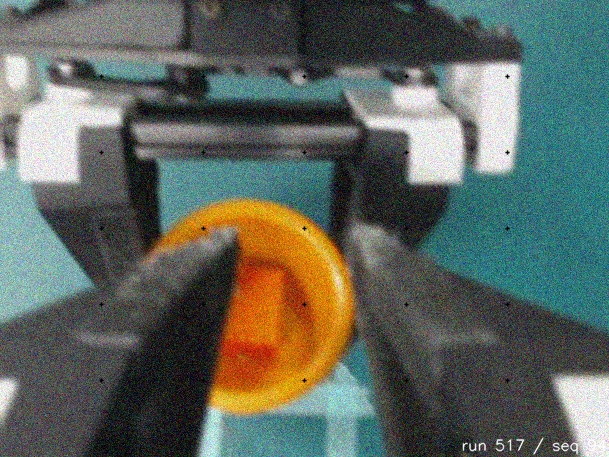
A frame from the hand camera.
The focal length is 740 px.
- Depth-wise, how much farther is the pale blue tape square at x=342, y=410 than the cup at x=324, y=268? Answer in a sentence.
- I'd say 3.8 inches.
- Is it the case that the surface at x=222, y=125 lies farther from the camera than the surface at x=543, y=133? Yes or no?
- No
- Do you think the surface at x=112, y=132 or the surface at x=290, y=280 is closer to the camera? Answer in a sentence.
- I'd say the surface at x=112, y=132.
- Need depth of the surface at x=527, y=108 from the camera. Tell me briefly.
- Somewhere near 13.6 inches.
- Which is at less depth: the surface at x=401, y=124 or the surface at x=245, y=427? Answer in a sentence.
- It's the surface at x=401, y=124.
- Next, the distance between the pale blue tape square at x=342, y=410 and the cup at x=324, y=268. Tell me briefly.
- roughly 4.5 inches
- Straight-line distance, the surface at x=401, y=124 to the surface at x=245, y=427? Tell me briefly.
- Best guess: 6.3 inches.
